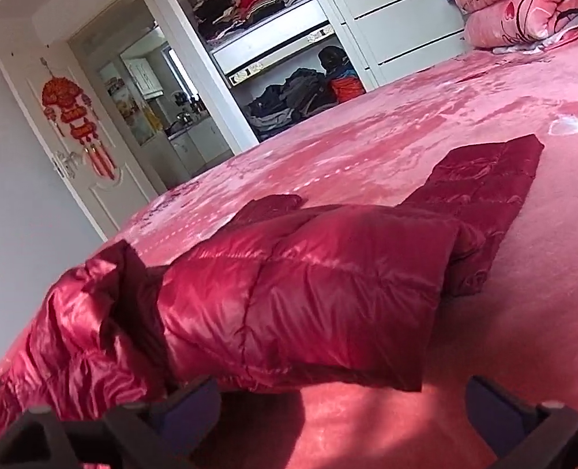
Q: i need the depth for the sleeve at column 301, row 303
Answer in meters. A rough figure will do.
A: It's roughly 0.18 m from the lens.
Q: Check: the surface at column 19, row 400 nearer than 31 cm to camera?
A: Yes
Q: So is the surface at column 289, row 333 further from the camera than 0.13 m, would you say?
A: Yes
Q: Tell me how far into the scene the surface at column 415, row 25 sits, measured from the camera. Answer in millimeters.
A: The camera is 2048 mm from the surface at column 415, row 25.
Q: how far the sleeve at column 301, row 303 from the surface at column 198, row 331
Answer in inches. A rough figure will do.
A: Close to 2 in.
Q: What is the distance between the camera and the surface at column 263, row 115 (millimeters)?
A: 2494 mm.
